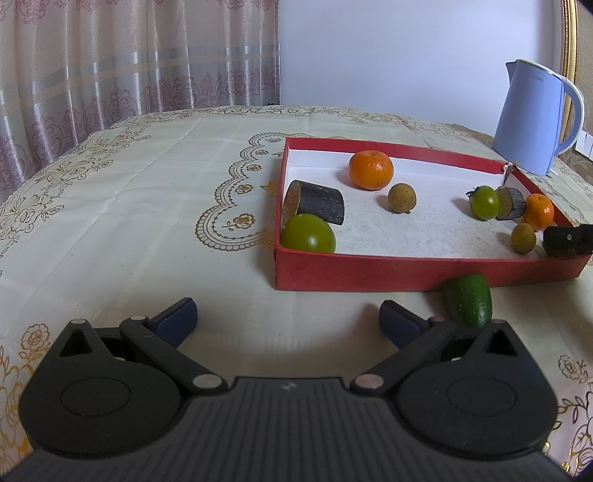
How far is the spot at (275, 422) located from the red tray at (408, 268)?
12.5 cm.

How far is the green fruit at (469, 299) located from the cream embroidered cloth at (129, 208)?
29.5 cm.

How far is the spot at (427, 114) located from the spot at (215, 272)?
116.1 cm.

